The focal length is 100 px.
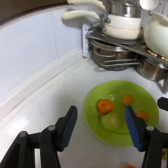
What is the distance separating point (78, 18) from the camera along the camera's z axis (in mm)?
363

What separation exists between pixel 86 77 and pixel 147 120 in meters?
0.266

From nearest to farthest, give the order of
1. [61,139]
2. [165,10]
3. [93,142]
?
[61,139], [93,142], [165,10]

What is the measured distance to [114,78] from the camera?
389 millimetres

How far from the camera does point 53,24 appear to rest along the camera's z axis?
308 mm

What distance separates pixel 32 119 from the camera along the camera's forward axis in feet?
0.929

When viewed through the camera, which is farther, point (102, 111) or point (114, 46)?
point (114, 46)

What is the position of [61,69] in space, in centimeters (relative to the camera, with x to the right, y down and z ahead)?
(-9.5, -6.0, 42.1)

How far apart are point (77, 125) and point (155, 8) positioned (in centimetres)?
55.5

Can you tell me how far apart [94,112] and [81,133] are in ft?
0.221

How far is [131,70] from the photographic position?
0.416m

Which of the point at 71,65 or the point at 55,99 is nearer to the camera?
the point at 55,99

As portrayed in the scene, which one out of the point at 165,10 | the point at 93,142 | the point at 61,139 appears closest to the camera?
the point at 61,139

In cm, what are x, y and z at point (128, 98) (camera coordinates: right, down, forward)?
(12.4, 4.3, 27.5)

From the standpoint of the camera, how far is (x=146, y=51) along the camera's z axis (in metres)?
0.285

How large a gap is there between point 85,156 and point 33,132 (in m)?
0.158

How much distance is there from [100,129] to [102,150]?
0.055m

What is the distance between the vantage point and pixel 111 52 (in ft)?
1.140

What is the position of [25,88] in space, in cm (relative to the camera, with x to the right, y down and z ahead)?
(-20.7, 1.6, 32.5)

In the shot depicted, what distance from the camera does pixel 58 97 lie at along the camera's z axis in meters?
0.338

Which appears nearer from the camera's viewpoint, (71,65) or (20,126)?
(20,126)

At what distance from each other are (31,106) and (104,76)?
0.292 metres

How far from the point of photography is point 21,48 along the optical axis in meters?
0.266
